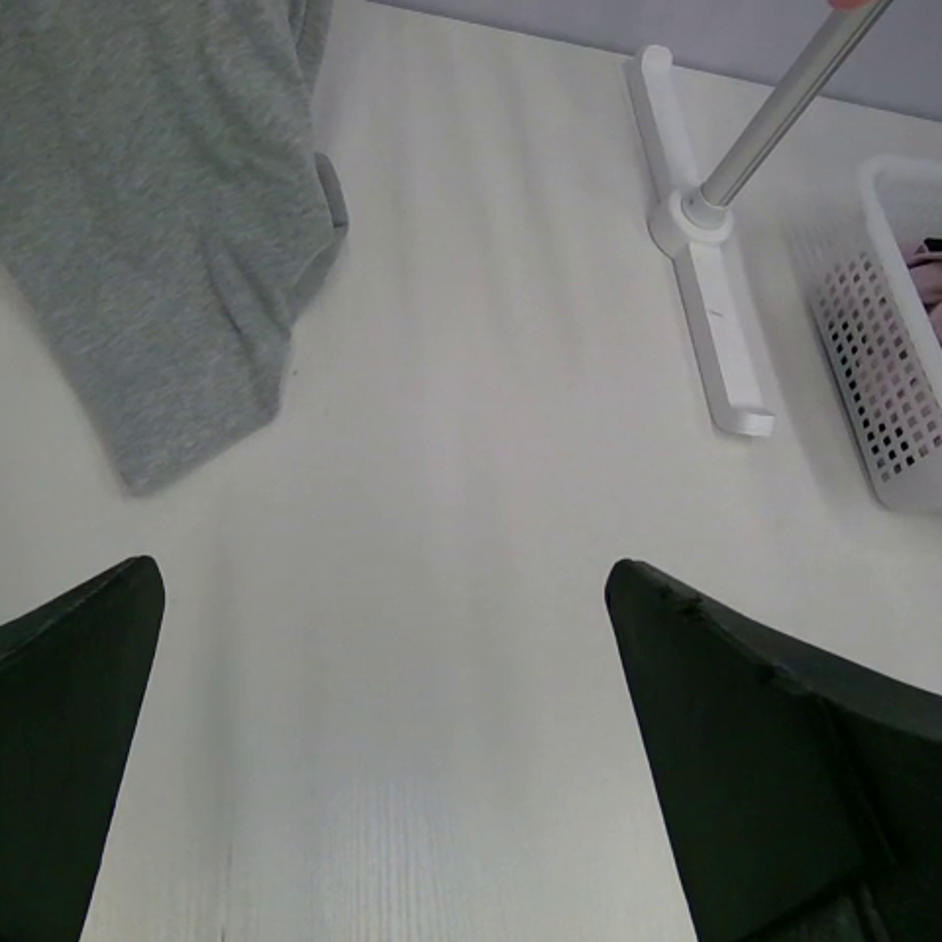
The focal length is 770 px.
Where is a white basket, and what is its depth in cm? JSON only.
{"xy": [929, 462], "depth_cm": 47.0}
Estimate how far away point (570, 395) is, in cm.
50.6
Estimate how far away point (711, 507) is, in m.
0.497
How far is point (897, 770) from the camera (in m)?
0.065
